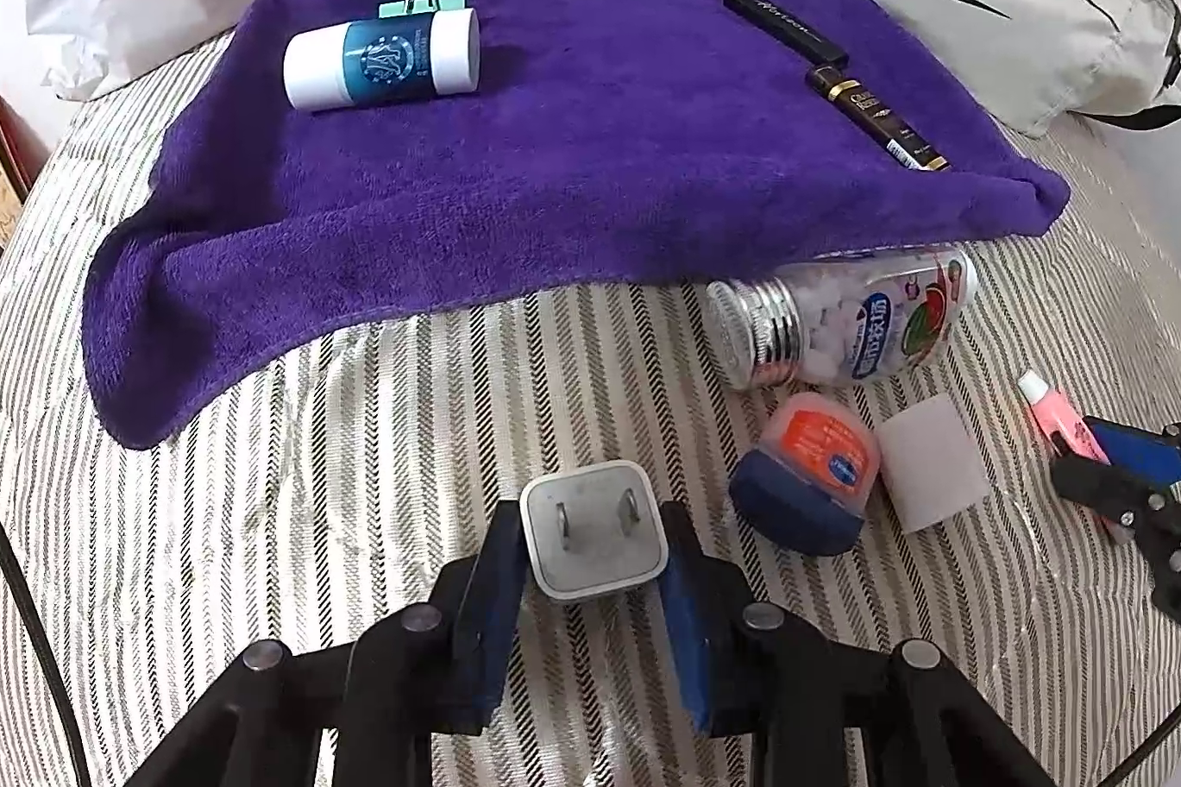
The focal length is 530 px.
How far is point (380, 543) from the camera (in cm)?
12.4
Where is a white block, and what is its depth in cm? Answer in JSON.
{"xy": [938, 466], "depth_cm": 11.4}
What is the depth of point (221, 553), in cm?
11.7
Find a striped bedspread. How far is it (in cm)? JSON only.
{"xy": [295, 475], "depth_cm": 12.9}
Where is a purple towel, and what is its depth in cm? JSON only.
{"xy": [554, 147], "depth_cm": 17.5}
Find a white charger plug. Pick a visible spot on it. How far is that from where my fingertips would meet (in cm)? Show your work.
Where the fingertips would meet: at (587, 521), depth: about 13.1 cm
White charger plug: at (593, 535), depth: about 10.1 cm
Forward = object depth - fingertip depth = 10.1 - 13.1 = -3.0 cm
Right of the fingertips: about 0.1 cm
Down from the fingertips: about -0.5 cm
Total distance = sqrt(forward^2 + right^2 + down^2) = sqrt((-3.0)^2 + 0.1^2 + (-0.5)^2) = 3.0 cm
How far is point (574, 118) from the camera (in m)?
0.183
